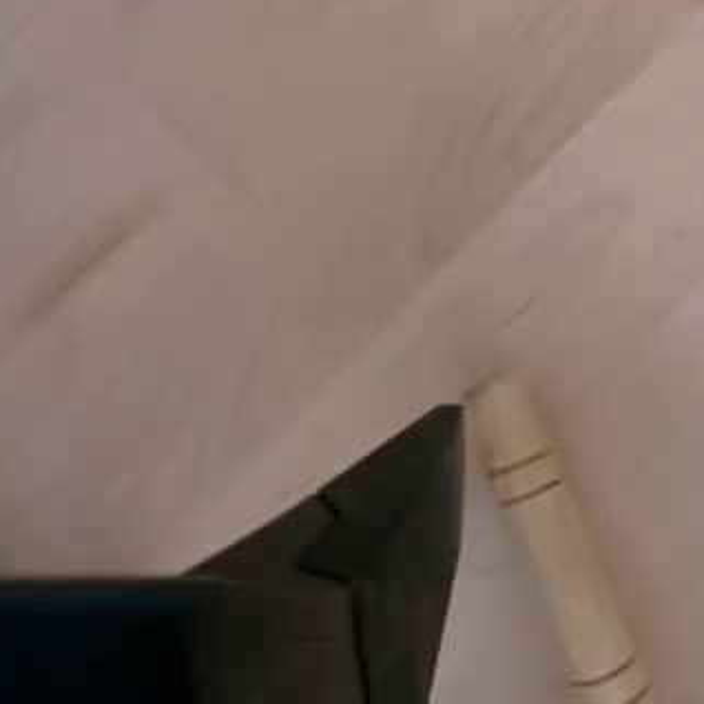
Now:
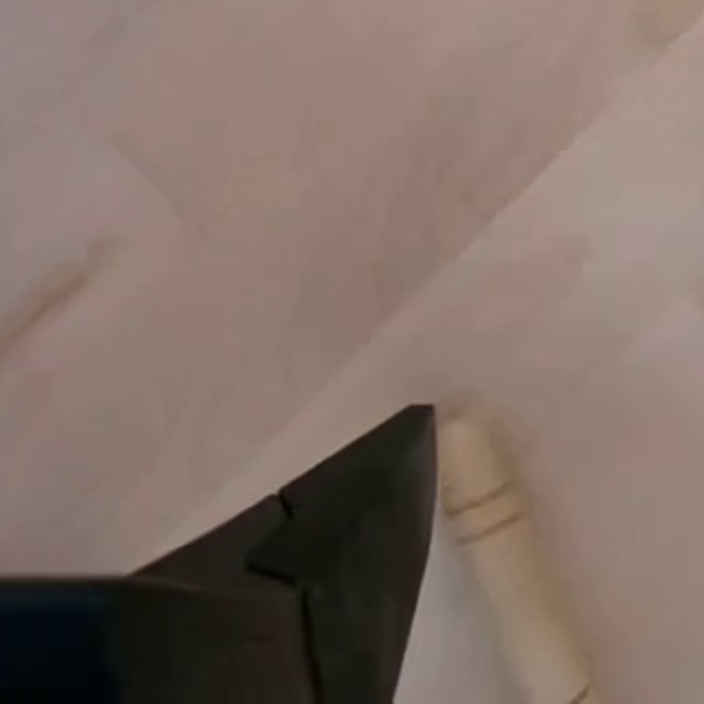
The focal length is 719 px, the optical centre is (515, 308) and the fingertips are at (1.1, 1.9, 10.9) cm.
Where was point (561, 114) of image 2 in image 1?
[603, 68]
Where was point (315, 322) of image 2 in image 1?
[351, 285]
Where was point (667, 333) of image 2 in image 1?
out of view
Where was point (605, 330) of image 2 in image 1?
[647, 290]
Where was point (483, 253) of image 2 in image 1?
[523, 211]
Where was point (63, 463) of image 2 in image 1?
[98, 432]
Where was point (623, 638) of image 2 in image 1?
[668, 606]
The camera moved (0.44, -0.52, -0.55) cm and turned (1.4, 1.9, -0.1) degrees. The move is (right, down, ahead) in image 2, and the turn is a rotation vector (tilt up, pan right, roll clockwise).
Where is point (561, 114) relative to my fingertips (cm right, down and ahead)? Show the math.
Match in image 1: (603, 68)
Lens distortion: small
Without the rotation = (603, 68) rotated by (-1.4, -1.9, 0.1) degrees = (579, 88)
Parallax in y = 88 - 114 = -26 px
Pixels from centre = 88 - 308 = -220 px
Depth = (focal length · move down - pixels from centre · move ahead) / parallax = (719 · (-0.52) - (-220) · (-0.55)) / (-26) = (-373.88 - 121) / (-26) = -494.88 / (-26) = 19.0 cm
Right of the camera = (x - centre x) · depth / focal length = (561 - 515) · 19.0 / 719 = 1.2 cm
Down from the camera = (y - centre y) · depth / focal length = (114 - 308) · 19.0 / 719 = -5.1 cm
From the fingertips = (right, down, depth) - fingertips = (1.2, -5.1, 19.0) - (1.1, 1.9, 10.9) = (0.1, -7.0, 8.1) cm
Between the fingers? no
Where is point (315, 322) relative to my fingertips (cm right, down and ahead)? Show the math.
Match in image 1: (351, 285)
Lens distortion: small
Without the rotation = (351, 285) rotated by (-1.4, -1.9, 0.1) degrees = (326, 302)
Parallax in y = 302 - 322 = -20 px
Pixels from centre = 302 - 308 = -6 px
Depth = (focal length · move down - pixels from centre · move ahead) / parallax = (719 · (-0.52) - (-6) · (-0.55)) / (-20) = (-373.88 - 3.3) / (-20) = -377.18 / (-20) = 18.9 cm
Right of the camera = (x - centre x) · depth / focal length = (315 - 515) · 18.9 / 719 = -5.3 cm
Down from the camera = (y - centre y) · depth / focal length = (322 - 308) · 18.9 / 719 = 0.4 cm
From the fingertips = (right, down, depth) - fingertips = (-5.3, 0.4, 18.9) - (1.1, 1.9, 10.9) = (-6.4, -1.5, 8.0) cm
Between the fingers? no
